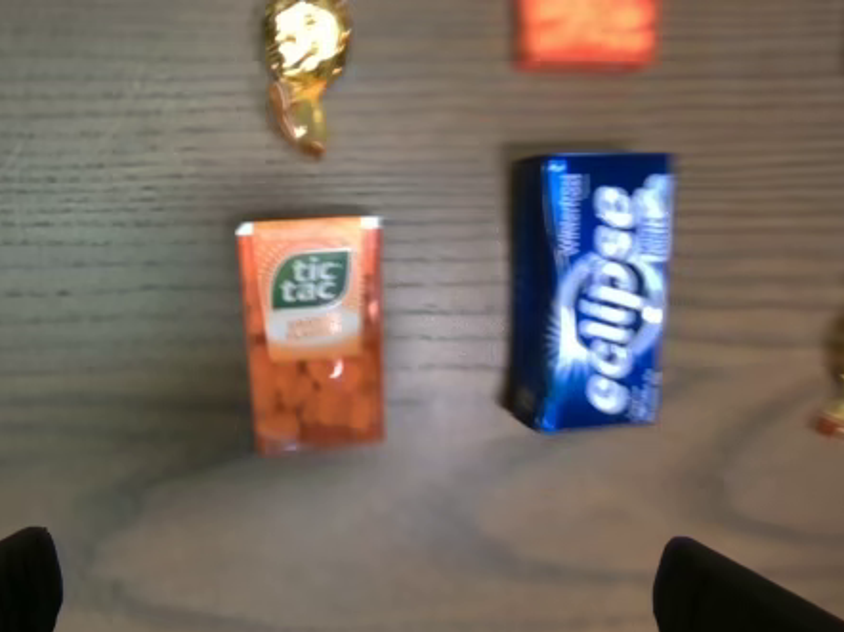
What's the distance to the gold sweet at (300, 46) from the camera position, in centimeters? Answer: 15.8 centimeters
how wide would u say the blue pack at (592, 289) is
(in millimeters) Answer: 42 millimeters
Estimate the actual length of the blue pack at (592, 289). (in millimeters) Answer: 75 millimeters
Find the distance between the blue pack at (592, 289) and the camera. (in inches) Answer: 6.6 inches
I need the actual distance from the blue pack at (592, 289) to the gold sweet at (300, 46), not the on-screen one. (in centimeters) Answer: 10.0 centimeters
